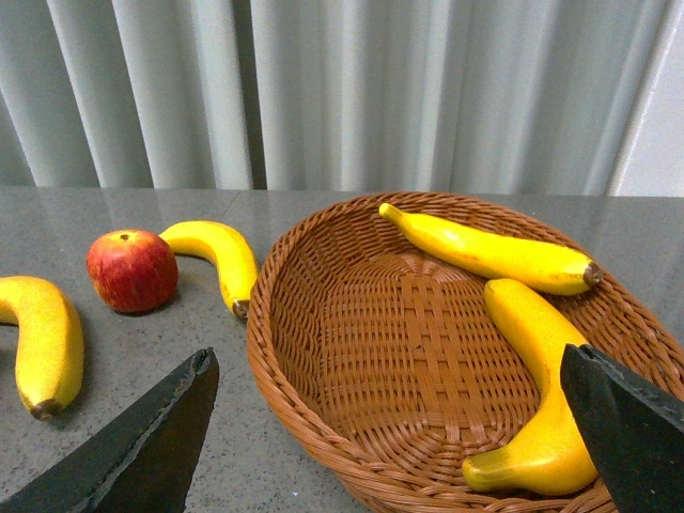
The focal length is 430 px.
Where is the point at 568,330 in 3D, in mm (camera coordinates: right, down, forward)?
(149, 46, 280)

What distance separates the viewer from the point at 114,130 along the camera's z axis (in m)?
0.625

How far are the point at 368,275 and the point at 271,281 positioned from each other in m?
0.127

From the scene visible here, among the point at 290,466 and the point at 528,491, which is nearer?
the point at 528,491

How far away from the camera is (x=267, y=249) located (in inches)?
18.73

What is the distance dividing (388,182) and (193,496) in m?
0.539

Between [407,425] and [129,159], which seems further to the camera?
[129,159]

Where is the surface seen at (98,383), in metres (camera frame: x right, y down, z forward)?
(-0.175, 0.087, 0.303)

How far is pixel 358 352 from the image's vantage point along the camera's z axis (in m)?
0.315

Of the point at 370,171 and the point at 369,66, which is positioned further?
the point at 370,171

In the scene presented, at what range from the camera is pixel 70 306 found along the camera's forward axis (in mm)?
338

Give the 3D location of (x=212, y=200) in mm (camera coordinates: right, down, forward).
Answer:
(-186, -87, 605)

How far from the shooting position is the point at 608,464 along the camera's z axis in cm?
8.6

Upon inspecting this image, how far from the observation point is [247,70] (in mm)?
588

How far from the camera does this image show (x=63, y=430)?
0.883 ft

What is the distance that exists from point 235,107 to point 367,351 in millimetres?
434

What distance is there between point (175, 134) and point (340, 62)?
264 mm

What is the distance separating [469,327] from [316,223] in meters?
0.161

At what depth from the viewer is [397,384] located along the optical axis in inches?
11.36

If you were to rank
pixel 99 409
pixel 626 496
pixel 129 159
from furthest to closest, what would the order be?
pixel 129 159
pixel 99 409
pixel 626 496

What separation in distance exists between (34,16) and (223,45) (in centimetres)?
25.2

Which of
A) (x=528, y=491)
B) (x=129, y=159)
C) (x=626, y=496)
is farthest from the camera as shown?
(x=129, y=159)

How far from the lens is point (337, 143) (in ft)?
2.120
